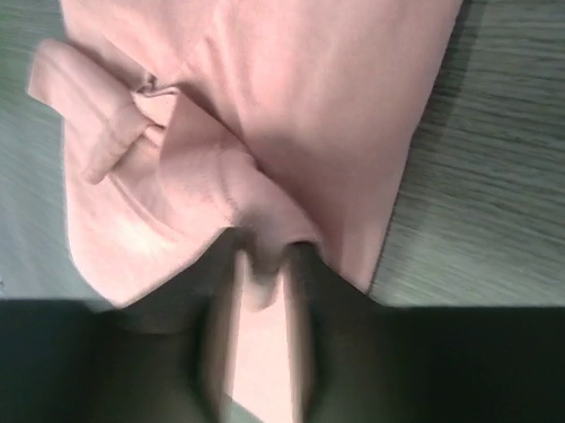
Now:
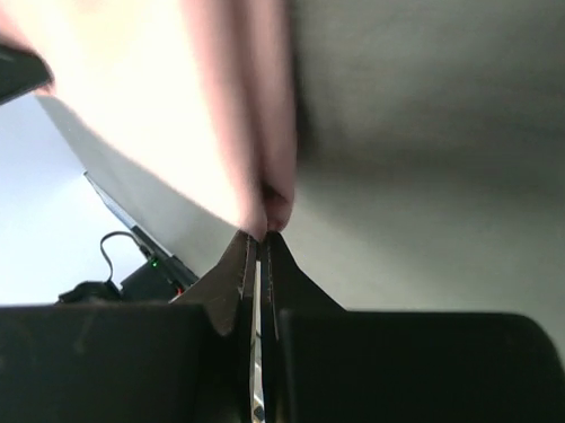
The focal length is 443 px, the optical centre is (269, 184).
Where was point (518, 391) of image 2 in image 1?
on the gripper
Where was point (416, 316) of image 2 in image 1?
on the gripper
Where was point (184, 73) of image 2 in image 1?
[274, 366]
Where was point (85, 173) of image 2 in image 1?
out of view
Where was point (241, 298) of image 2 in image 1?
on the gripper
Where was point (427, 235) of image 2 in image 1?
out of view
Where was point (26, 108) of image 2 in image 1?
out of view
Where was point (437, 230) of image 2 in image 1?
out of view
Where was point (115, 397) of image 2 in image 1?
on the gripper
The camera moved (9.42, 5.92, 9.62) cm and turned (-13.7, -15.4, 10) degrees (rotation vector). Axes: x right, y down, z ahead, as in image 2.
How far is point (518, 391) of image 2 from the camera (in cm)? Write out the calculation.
In image 1: it moves with the camera, so can't triangulate
Estimated depth ≈ 3.1 cm
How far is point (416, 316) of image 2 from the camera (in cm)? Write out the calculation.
In image 1: it moves with the camera, so can't triangulate
Estimated depth ≈ 3.4 cm
